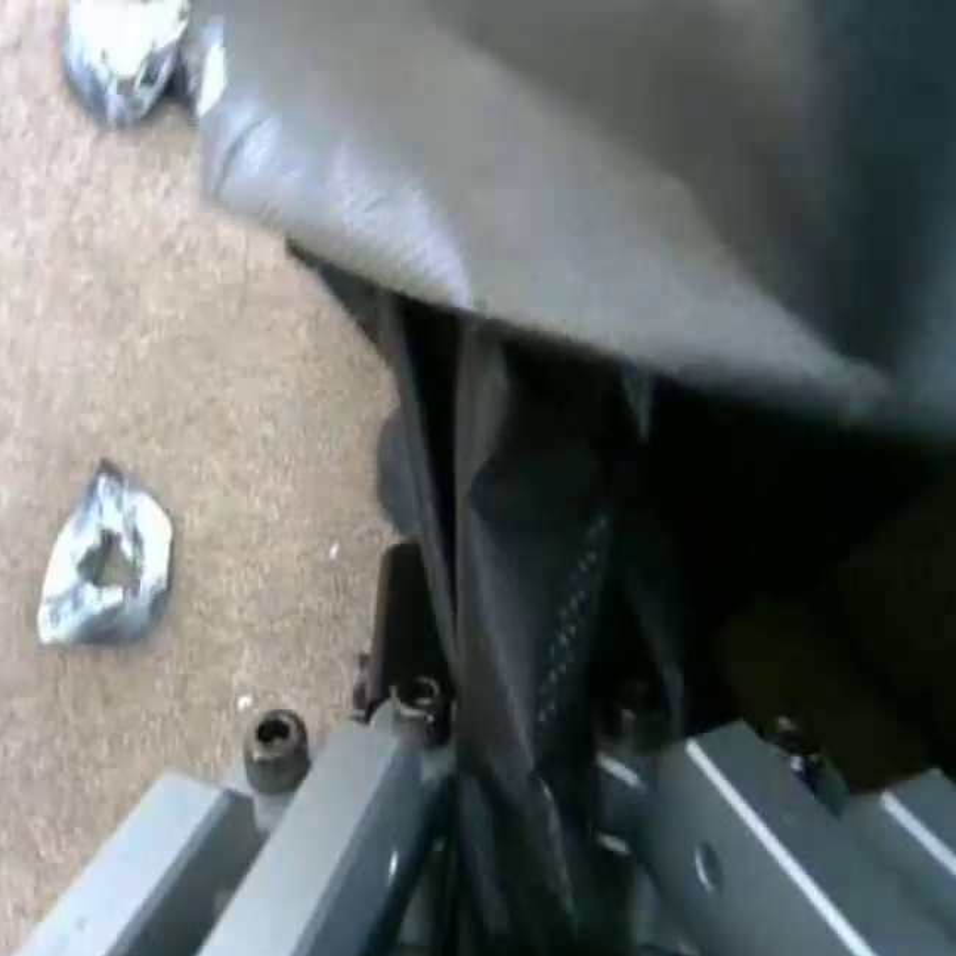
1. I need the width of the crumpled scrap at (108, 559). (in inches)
Around 2.0 inches, I'd say.
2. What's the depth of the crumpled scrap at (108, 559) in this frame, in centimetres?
The camera is 31.4 centimetres from the crumpled scrap at (108, 559).
